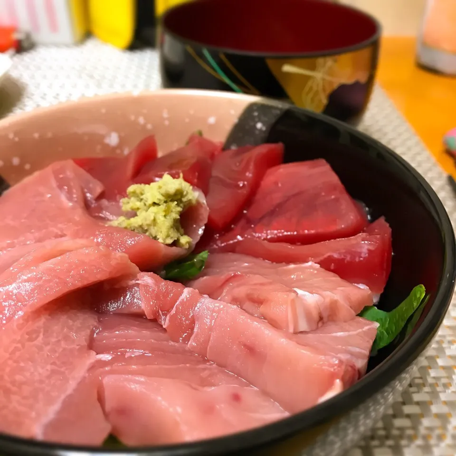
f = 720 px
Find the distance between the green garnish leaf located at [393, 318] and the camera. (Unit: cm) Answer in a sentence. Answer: The camera sees the green garnish leaf located at [393, 318] at a depth of 23.8cm.
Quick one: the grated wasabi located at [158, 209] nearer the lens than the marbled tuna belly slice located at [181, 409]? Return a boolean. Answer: False
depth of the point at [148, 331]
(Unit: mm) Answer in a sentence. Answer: Along the camera's viewing axis, the point at [148, 331] is 232mm out.
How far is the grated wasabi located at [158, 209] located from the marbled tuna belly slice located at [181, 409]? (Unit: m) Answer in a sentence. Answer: The Euclidean distance from the grated wasabi located at [158, 209] to the marbled tuna belly slice located at [181, 409] measures 0.078m.
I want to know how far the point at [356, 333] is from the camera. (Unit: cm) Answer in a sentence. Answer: The point at [356, 333] lies at roughly 22.7cm from the camera.
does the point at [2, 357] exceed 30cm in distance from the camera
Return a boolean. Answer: False
